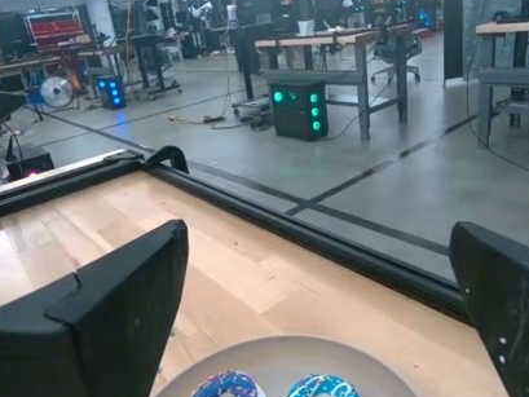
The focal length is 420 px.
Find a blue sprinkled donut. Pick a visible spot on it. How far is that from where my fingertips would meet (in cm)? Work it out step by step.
Where the fingertips would meet: at (318, 253), depth ≈ 10.9 cm
Blue sprinkled donut: at (229, 395), depth ≈ 27.1 cm
Ahead = object depth - fingertip depth = 27.1 - 10.9 = 16.2 cm
Right of the fingertips ≈ -4.2 cm
Down from the fingertips ≈ 12.0 cm
Total distance = √(ahead² + right² + down²) = √(16.2² + (-4.2)² + 12.0²) = 20.6 cm
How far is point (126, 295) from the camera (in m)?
0.07
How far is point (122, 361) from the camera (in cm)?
7.5
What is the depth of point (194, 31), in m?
5.23
